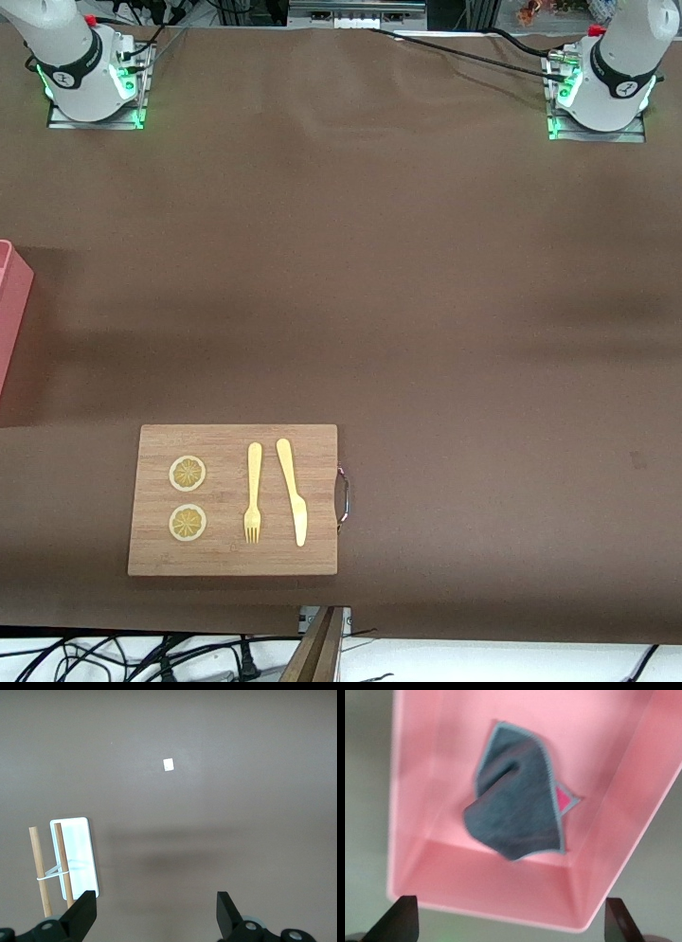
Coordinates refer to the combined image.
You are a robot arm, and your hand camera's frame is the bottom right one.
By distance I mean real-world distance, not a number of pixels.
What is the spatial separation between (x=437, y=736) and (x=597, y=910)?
0.276 metres

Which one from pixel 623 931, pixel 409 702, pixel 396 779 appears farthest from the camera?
pixel 396 779

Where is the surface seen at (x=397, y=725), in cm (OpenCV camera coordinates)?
(-9.2, -7.2, 25.4)

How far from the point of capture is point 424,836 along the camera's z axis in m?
0.447

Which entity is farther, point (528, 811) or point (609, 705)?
point (528, 811)

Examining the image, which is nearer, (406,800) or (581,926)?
(406,800)

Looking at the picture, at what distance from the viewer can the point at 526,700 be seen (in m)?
0.335

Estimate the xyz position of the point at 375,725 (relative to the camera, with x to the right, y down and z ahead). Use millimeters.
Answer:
(-155, -103, 361)

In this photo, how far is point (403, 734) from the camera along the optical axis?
265 mm

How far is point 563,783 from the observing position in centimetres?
39.7

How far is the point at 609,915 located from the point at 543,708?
25.6cm

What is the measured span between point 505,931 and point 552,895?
0.593 feet

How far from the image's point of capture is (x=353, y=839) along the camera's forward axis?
0.464 meters

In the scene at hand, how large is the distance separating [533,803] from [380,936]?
0.908ft

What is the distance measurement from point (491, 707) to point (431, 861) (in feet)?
0.717

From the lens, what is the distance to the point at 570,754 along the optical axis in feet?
1.216

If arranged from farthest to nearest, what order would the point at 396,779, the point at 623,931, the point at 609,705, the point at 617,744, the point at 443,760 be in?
the point at 443,760 > the point at 617,744 > the point at 609,705 > the point at 396,779 > the point at 623,931

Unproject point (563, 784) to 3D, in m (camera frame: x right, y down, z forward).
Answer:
(0.064, -0.040, 0.398)

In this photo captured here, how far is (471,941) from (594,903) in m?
0.301

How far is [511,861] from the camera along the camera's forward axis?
0.463 metres

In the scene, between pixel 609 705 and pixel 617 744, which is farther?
pixel 617 744

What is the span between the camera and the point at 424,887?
15.85 inches

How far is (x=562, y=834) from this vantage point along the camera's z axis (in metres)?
0.432
